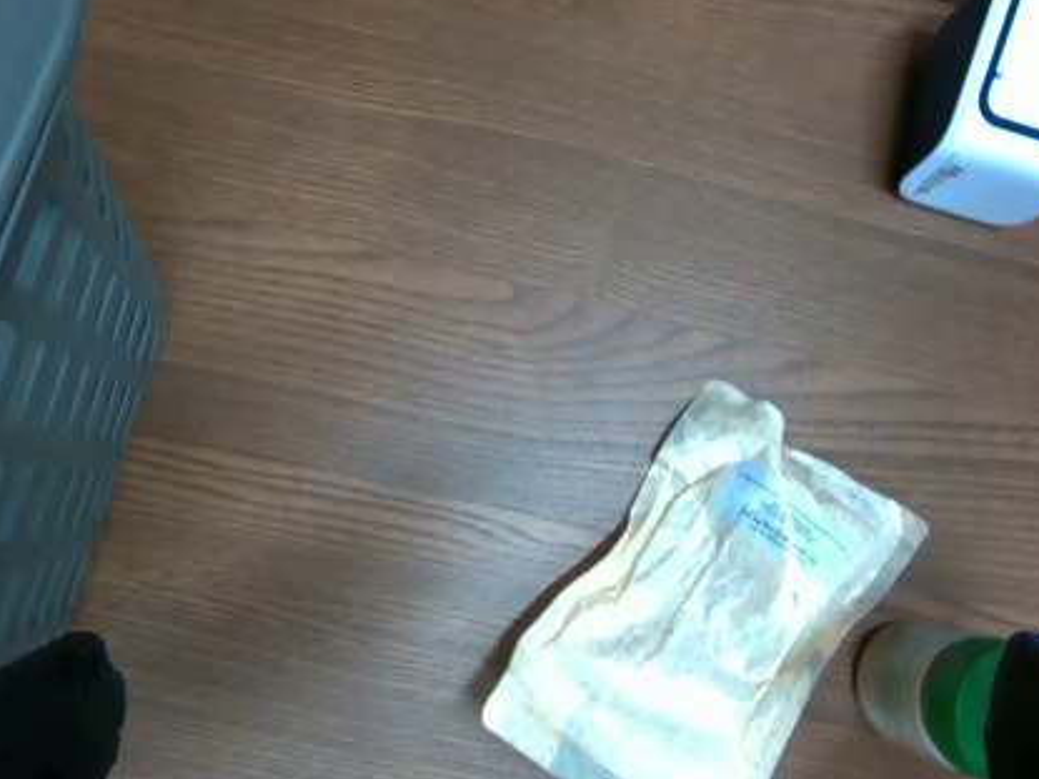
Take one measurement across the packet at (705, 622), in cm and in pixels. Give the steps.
Physical size ≈ 12.3 cm
Edge pixels: (609, 553), (807, 695)
Apparent size = √((807 - 609)² + (695 - 553)²) = 244 px
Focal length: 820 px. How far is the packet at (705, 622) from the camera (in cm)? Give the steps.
Depth = focal length · physical size / apparent size = 820 · 12.3 / 244 = 41.3 cm
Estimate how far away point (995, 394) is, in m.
0.49
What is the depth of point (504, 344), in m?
0.45
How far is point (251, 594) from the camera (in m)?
0.41
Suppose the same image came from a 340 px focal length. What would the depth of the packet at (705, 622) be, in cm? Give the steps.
Depth = focal length · physical size / apparent size = 340 · 12.3 / 244 = 17.1 cm
